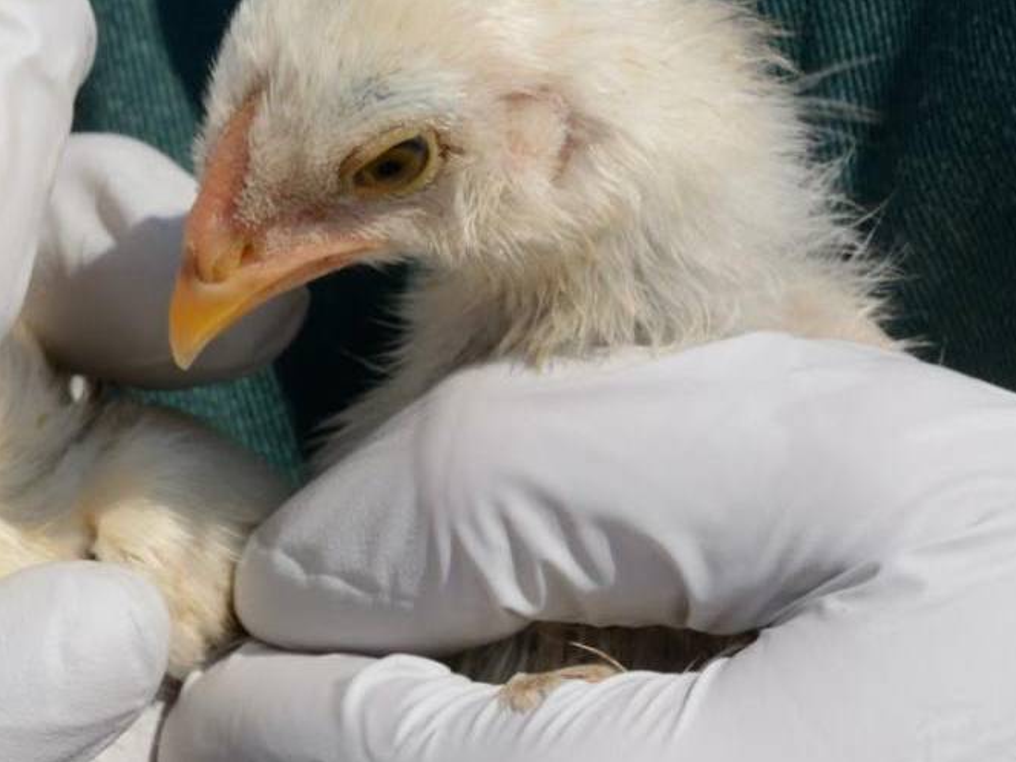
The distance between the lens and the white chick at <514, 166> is 261 mm.
